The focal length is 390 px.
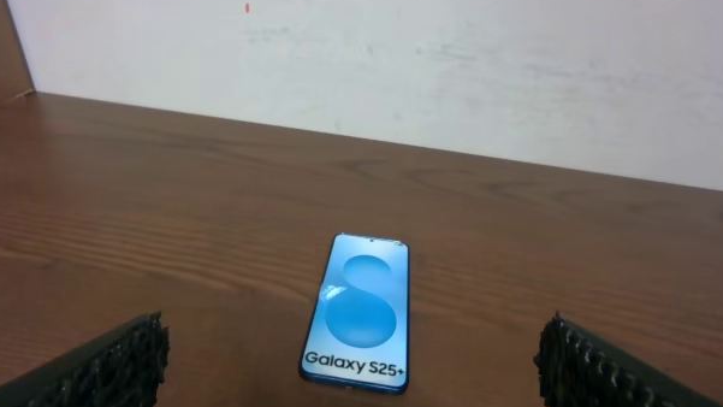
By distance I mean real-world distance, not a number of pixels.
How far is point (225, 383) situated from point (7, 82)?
0.617 m

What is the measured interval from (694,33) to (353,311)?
580 mm

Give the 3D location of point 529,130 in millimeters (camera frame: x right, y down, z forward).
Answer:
(256, -111, 594)

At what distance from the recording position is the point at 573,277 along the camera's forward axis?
0.390m

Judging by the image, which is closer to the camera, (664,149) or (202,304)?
(202,304)

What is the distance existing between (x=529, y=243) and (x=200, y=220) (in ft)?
1.145

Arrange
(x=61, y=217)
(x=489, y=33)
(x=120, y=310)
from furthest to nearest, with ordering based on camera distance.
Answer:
1. (x=489, y=33)
2. (x=61, y=217)
3. (x=120, y=310)

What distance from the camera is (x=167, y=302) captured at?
0.300m

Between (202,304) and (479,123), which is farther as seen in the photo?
(479,123)

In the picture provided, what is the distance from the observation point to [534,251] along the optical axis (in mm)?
419

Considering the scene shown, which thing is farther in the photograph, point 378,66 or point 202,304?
point 378,66

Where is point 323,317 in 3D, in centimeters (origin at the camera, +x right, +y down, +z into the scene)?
(-2.9, 8.6, 29.8)

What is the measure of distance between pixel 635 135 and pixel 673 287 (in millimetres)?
286

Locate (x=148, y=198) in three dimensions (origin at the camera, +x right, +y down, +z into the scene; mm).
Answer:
(-227, -6, 411)

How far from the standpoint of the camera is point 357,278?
1.108ft

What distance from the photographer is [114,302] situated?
29.3 centimetres

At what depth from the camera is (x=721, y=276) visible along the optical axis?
0.425 meters

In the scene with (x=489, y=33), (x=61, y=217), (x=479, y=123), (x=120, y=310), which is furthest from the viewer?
(x=479, y=123)

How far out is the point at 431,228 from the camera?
43.2cm

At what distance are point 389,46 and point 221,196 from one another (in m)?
0.309

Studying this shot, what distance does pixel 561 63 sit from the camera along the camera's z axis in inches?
21.34

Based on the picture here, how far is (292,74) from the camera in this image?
573mm
